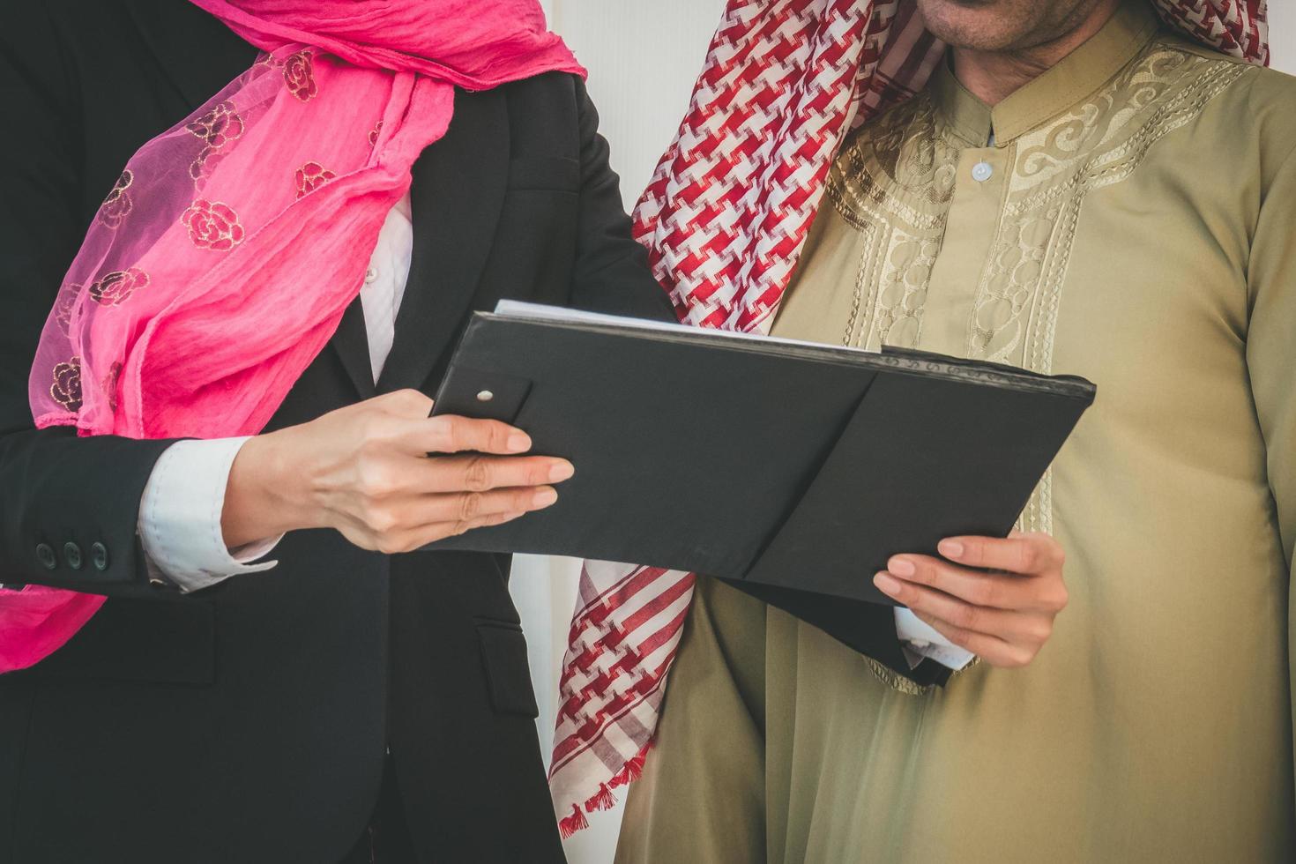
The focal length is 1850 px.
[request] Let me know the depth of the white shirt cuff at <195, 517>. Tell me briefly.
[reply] Close to 98.8 cm.
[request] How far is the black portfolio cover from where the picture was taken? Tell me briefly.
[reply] 97.5 cm.
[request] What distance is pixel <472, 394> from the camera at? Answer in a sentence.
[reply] I'd say 90.9 cm.
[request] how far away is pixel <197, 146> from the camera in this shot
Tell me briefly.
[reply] Looks like 110.7 cm.
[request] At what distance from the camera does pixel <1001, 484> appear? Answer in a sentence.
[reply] I'd say 97.4 cm.
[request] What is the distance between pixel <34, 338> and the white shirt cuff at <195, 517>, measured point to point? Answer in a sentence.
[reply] It comes to 16.1 cm.
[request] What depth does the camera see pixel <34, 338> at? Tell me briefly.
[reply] 105.5 cm.
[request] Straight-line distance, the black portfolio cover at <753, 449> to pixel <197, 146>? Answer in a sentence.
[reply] They're about 39.3 cm apart.
